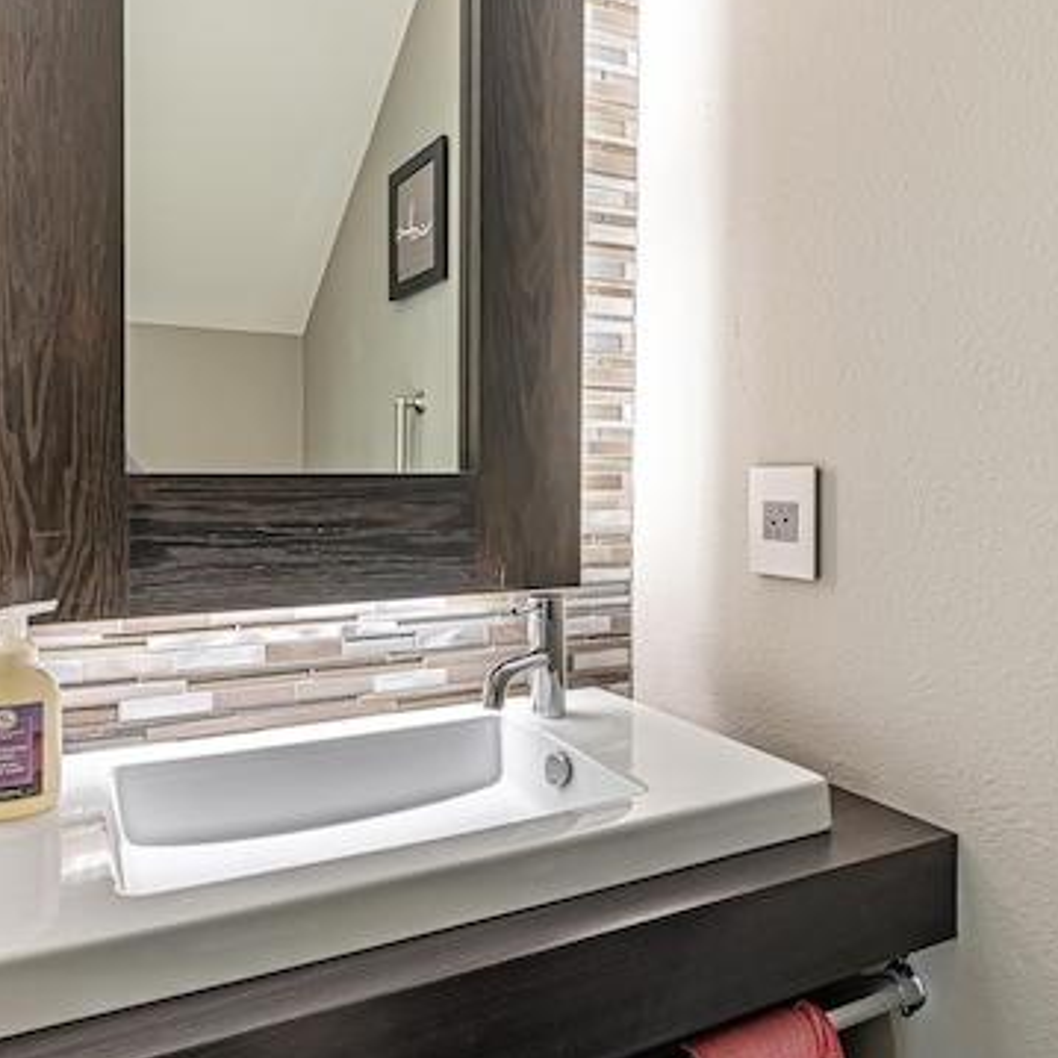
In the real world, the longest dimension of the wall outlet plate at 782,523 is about 112 mm.
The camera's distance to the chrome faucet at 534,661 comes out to 1106 mm.
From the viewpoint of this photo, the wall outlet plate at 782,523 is 1074 mm away.
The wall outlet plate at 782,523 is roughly 71 mm across.
